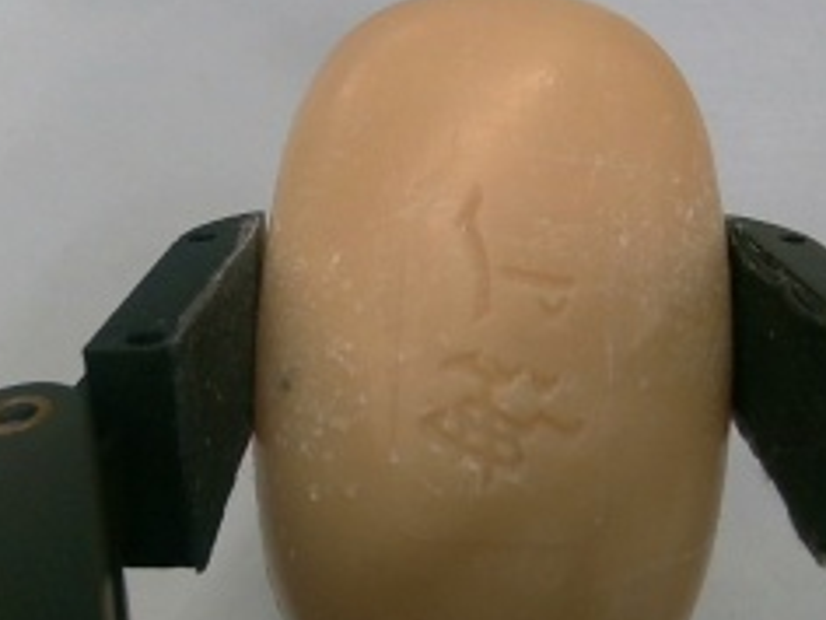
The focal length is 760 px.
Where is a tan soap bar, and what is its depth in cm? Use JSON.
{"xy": [495, 348], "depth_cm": 8.3}
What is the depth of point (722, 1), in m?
0.190
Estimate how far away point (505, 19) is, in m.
0.096
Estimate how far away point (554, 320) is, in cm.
8.4
